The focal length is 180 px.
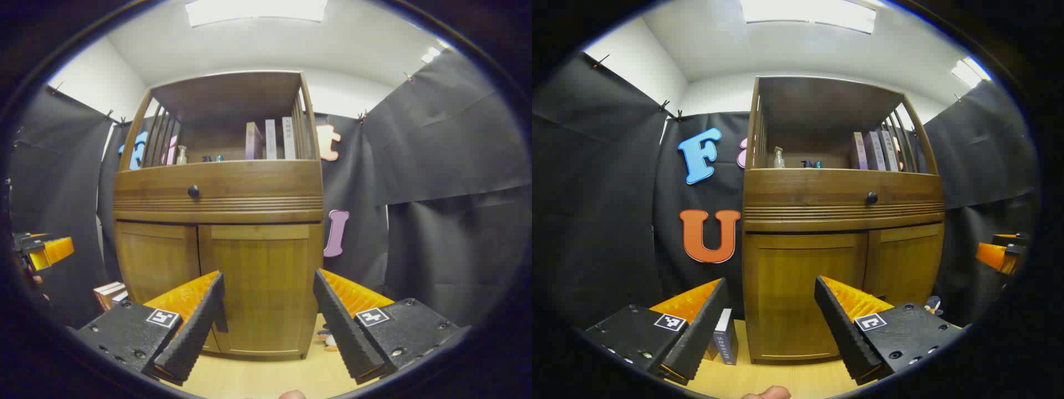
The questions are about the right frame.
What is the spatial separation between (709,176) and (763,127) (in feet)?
1.273

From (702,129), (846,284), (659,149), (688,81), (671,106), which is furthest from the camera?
(688,81)

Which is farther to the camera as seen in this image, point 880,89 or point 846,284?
point 880,89

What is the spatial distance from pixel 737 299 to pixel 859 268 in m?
0.687

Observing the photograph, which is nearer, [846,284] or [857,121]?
[846,284]

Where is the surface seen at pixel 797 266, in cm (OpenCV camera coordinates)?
(0.2, 15.5, 34.1)

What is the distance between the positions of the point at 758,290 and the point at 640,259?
59.5cm

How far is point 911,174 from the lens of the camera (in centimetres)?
40.0

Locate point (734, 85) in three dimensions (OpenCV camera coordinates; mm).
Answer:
(-596, -1339, 1381)

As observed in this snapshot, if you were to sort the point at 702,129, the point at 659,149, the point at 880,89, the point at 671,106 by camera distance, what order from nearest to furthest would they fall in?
the point at 880,89 → the point at 659,149 → the point at 702,129 → the point at 671,106

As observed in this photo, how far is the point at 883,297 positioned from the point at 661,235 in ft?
3.109

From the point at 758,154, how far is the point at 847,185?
28.4 centimetres

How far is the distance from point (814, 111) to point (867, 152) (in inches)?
11.33

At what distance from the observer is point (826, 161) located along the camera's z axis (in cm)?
80.2

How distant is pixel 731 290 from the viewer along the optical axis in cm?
71.5

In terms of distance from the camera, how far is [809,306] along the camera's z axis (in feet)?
1.099

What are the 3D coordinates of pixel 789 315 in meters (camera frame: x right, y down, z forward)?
(-0.011, 0.302, 0.326)

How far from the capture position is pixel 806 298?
0.336m

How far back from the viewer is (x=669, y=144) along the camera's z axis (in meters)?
0.724

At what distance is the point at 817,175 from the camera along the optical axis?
0.374 meters

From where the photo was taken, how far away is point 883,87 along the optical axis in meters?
0.512

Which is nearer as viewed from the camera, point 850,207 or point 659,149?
point 850,207

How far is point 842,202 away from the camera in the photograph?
36.6 cm
